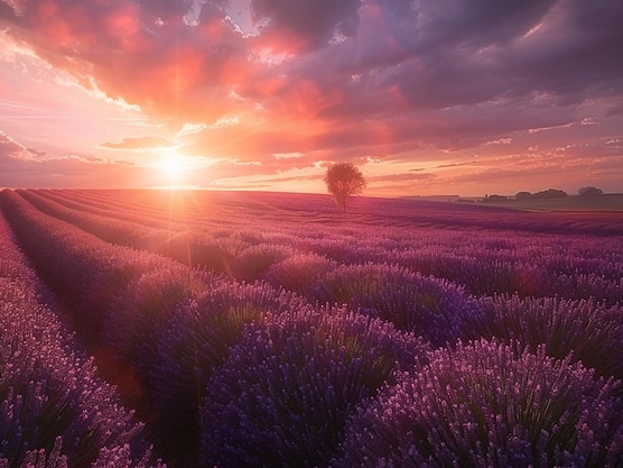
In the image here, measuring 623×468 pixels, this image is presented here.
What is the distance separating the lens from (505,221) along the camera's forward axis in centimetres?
3647

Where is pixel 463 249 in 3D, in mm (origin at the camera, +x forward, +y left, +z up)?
(10101, -3159, -327)

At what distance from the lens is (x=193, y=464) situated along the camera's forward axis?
3627 millimetres

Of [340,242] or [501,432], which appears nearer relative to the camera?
[501,432]

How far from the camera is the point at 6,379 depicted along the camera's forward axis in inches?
96.1

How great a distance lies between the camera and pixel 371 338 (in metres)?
3.35

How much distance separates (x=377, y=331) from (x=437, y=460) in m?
1.49

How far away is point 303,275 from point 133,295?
2231mm

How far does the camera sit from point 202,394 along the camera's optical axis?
154 inches

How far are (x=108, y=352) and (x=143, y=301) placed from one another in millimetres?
922

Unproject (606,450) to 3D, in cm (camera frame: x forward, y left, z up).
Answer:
(180, -110, -80)

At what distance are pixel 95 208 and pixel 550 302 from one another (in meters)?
37.5

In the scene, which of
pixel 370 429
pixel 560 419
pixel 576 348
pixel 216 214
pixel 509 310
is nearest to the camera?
pixel 560 419

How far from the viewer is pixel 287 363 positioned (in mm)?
2941

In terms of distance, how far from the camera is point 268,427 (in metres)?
2.79

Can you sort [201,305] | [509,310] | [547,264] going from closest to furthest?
[509,310], [201,305], [547,264]

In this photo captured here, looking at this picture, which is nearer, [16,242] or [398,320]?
[398,320]

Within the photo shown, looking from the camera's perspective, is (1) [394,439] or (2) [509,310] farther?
(2) [509,310]

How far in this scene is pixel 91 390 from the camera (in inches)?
107

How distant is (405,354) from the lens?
3.25m

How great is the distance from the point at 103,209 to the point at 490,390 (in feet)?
122

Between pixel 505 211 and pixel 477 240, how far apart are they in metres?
49.6

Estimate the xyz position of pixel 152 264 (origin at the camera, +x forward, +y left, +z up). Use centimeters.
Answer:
(735, 241, -46)
